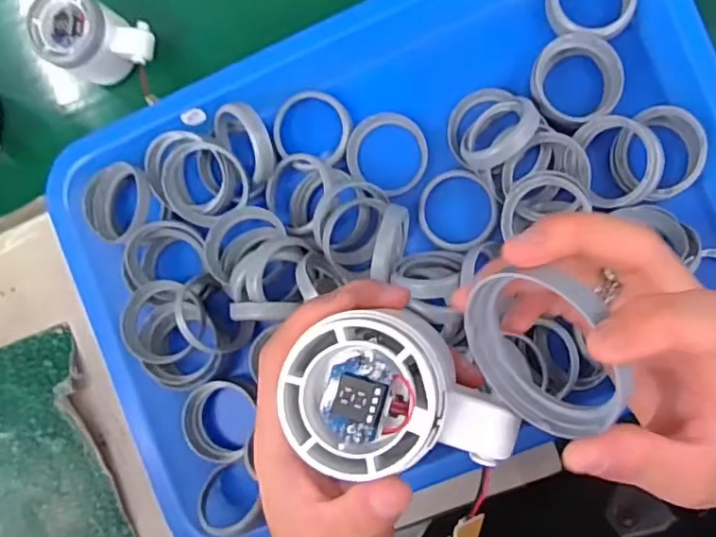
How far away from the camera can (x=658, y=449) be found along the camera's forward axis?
181 millimetres

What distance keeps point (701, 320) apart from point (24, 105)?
1119mm

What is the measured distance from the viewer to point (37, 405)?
1.791 feet

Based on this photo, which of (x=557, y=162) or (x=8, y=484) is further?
(x=8, y=484)

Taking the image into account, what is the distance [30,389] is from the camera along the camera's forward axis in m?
0.549

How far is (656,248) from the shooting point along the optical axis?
180 mm

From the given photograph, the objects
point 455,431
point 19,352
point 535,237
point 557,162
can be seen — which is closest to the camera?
point 535,237

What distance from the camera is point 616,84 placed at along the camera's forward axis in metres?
0.410

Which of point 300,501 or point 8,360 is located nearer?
point 300,501

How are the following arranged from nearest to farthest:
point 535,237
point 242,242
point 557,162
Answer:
point 535,237 < point 557,162 < point 242,242

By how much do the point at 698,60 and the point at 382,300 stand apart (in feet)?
0.977

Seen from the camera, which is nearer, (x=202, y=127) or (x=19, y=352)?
(x=202, y=127)

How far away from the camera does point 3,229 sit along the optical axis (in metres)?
0.573

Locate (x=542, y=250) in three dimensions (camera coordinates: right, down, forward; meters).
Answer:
(0.054, -0.005, 0.173)

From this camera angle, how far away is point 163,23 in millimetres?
937

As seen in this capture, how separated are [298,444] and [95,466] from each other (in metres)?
0.371

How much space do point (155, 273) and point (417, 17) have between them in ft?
0.919

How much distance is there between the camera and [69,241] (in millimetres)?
503

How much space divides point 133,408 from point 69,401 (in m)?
0.081

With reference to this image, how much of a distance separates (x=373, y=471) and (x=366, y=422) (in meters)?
0.017

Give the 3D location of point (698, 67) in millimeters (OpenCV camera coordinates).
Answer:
(225, -132, 384)

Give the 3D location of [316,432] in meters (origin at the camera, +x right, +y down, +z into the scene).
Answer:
(-0.013, 0.056, 0.210)

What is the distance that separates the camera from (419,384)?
0.660 feet
